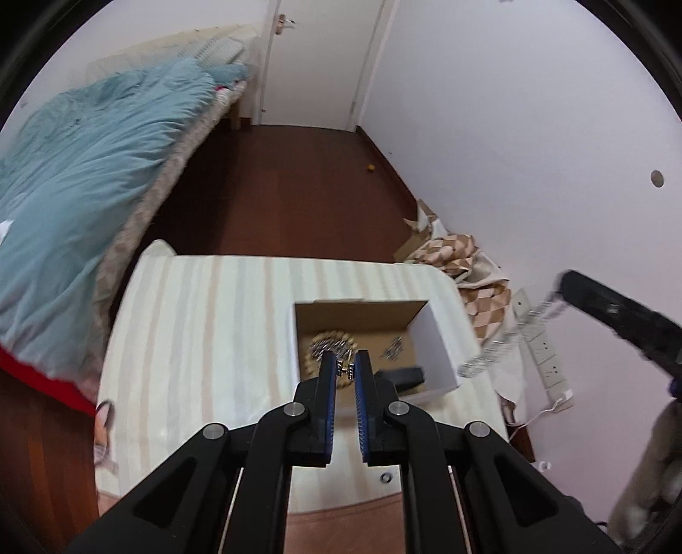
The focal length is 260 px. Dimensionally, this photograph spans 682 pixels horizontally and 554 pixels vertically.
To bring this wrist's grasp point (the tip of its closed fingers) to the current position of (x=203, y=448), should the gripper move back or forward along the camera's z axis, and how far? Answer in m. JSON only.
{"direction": "back", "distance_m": 0.074}

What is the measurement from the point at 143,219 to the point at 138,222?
0.060 ft

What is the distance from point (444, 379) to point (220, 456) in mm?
286

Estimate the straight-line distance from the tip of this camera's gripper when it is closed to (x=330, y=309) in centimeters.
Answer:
17.2

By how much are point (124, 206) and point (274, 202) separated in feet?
3.022

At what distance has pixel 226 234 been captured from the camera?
1012 mm

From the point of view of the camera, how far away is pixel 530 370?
69.1 centimetres

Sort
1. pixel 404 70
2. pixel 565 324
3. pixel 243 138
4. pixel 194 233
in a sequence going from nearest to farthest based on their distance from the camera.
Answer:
pixel 565 324, pixel 194 233, pixel 404 70, pixel 243 138

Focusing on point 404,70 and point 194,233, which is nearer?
point 194,233

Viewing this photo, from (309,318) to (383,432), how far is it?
0.243m

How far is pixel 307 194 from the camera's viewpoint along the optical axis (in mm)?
1311

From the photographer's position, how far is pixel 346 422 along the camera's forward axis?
0.915 ft

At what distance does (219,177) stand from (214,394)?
135.7 cm

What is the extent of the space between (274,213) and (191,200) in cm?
45.1

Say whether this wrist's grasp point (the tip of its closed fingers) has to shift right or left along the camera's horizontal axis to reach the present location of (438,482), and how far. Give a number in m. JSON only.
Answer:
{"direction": "right", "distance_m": 0.024}

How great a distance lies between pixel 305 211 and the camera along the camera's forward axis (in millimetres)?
1214

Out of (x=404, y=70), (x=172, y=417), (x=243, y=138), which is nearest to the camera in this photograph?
(x=172, y=417)

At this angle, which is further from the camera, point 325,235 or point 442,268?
point 325,235

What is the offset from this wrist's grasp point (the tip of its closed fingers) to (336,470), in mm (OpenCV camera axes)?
(-7, 167, 111)

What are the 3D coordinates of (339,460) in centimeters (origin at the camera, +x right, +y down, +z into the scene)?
(-0.3, 19.3, 24.9)

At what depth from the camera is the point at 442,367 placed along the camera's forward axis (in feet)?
0.958

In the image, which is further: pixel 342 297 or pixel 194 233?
pixel 194 233

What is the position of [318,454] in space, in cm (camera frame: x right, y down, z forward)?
(-0.7, 4.7, 6.4)

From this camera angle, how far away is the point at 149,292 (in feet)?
1.028

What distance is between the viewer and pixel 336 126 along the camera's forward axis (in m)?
2.046

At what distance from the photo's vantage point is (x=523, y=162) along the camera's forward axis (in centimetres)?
66.0

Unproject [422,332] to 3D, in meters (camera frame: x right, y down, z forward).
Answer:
(0.107, 0.058, 0.338)
